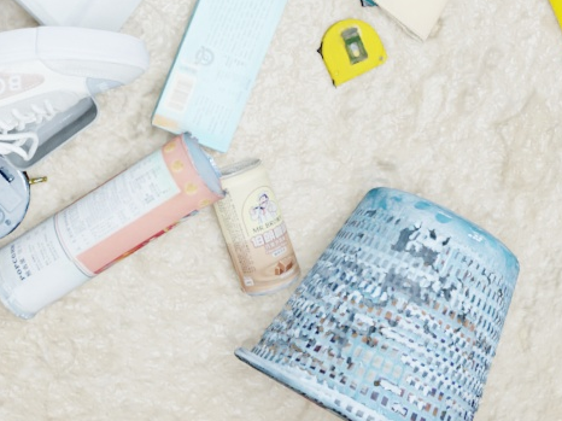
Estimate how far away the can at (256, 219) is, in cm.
102.1
